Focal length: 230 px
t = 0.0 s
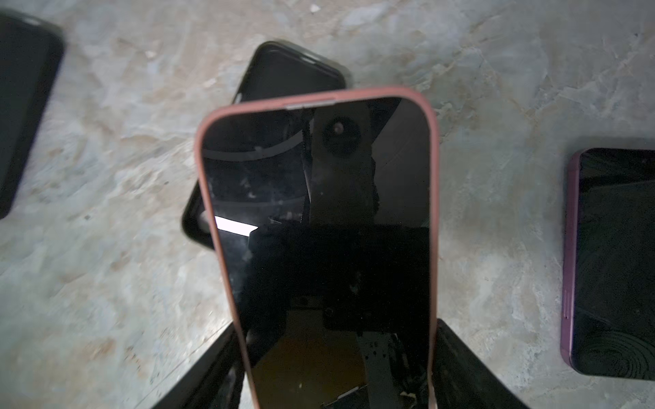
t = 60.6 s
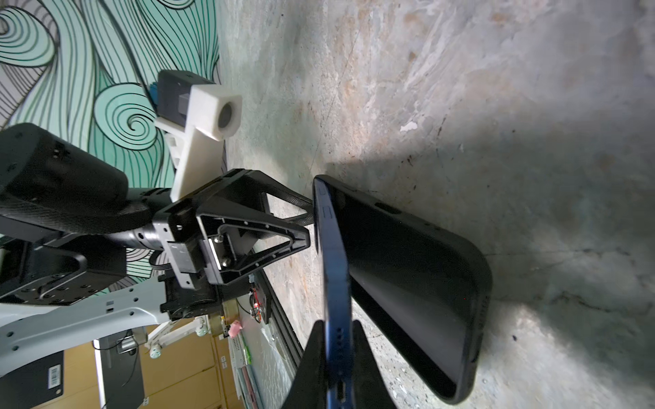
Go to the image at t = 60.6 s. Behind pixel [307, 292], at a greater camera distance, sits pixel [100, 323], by 2.2 inches.
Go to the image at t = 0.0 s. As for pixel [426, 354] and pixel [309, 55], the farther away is pixel [309, 55].
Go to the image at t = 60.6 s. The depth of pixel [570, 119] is 2.9 inches.
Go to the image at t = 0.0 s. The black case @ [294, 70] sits 6.9 inches from the camera.
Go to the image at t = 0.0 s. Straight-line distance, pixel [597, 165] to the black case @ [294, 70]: 8.7 inches.
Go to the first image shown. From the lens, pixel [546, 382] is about 6.5 inches away.
